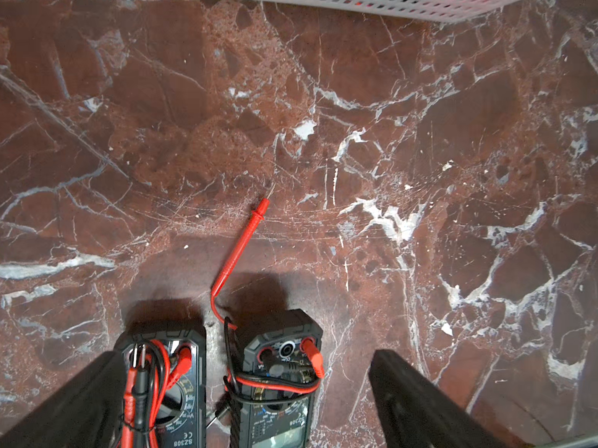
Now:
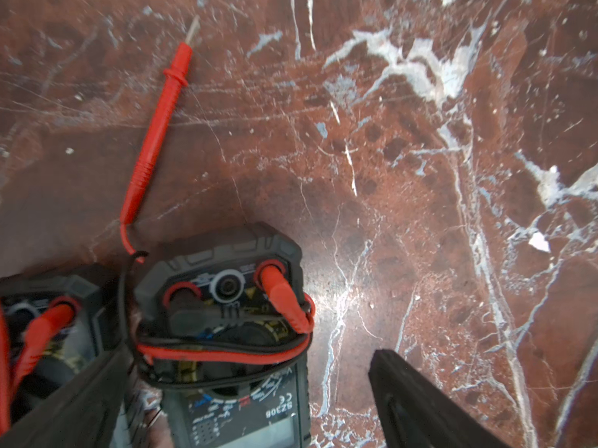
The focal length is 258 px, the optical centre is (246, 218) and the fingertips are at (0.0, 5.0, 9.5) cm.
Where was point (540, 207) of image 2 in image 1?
[449, 308]
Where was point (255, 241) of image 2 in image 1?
[302, 326]
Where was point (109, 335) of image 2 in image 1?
[204, 367]
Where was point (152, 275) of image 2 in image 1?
[254, 342]
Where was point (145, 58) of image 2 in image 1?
[240, 198]
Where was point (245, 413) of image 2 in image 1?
[279, 421]
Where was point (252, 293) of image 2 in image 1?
[297, 353]
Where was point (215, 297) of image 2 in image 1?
[280, 354]
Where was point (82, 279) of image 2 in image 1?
[195, 332]
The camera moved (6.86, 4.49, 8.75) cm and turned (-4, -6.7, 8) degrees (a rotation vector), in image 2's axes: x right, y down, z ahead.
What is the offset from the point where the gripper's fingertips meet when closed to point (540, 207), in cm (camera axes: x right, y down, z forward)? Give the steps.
In image 1: (449, 308)
Lens distortion: small, but non-square pixels can throw off triangulation
Estimated depth ~ 16.2 cm
Right of the camera = (x - centre x) * depth / focal length = (540 - 246) * 16.2 / 258 = 18.5 cm
Down from the camera = (y - centre y) * depth / focal length = (207 - 218) * 16.2 / 258 = -0.7 cm
Offset = (right, down, depth) - fingertips = (18.5, -0.7, 16.2) - (0.0, 5.0, 9.5) = (18.5, -5.7, 6.7) cm
Between the fingers? no
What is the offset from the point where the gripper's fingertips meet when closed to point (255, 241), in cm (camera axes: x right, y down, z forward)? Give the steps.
In image 1: (302, 326)
Lens distortion: small
With the camera's turn undone = (302, 326) rotated by (4, 6.7, -8) degrees = (346, 298)
Parallax in x = 346 - 255 = 91 px
Pixels from centre = 346 - 246 = 100 px
Depth = (focal length * move right - pixels from centre * move ahead) / parallax = (258 * 6.86 - 100 * 8.75) / 91 = (1769.88 - 875) / 91 = 894.88 / 91 = 9.8 cm
Right of the camera = (x - centre x) * depth / focal length = (255 - 246) * 9.8 / 258 = 0.3 cm
Down from the camera = (y - centre y) * depth / focal length = (241 - 218) * 9.8 / 258 = 0.9 cm
Offset = (right, down, depth) - fingertips = (0.3, 0.9, 9.8) - (0.0, 5.0, 9.5) = (0.3, -4.1, 0.3) cm
Between the fingers? no
